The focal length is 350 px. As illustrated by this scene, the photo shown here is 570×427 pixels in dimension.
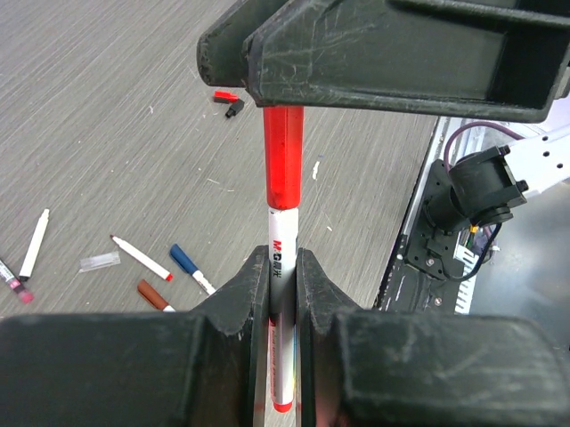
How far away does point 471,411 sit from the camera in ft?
0.097

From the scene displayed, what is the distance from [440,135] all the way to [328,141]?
0.718ft

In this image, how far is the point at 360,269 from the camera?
0.477m

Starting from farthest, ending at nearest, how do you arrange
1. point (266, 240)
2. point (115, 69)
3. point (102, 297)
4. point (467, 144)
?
point (467, 144) > point (115, 69) > point (266, 240) > point (102, 297)

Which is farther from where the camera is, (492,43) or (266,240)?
(266,240)

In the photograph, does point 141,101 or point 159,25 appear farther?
point 159,25

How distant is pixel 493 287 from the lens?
520 mm

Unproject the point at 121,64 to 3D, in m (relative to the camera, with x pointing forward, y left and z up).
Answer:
(0.499, 0.236, 0.217)

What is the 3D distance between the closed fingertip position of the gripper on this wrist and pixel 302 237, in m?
0.323

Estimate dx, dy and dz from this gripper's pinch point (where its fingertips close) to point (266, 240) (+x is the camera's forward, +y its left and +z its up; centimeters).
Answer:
(30.8, 2.2, -1.7)

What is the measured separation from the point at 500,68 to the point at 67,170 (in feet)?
1.519

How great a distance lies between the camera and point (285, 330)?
130 millimetres

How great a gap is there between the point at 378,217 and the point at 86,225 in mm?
387

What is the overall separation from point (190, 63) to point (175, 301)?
35.6 cm

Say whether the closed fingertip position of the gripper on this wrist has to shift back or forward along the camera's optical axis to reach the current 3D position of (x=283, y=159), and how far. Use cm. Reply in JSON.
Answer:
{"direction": "back", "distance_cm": 4.7}

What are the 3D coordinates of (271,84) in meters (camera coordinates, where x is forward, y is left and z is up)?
(0.075, 0.003, 0.028)

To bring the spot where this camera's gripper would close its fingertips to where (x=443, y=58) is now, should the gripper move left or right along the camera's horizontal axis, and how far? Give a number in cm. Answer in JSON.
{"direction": "right", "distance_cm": 4.3}

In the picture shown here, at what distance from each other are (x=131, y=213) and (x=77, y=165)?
9.2cm

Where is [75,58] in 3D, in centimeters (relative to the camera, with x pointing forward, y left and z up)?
(48.3, 29.4, 21.9)

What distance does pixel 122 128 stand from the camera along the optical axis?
0.463m

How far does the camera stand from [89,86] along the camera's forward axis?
47.3 cm

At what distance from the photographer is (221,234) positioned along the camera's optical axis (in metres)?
0.445

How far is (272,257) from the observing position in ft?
0.397

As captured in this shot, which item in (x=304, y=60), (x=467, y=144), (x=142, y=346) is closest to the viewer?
(x=142, y=346)

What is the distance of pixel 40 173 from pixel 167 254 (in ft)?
0.597

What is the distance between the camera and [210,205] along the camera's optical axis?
455mm
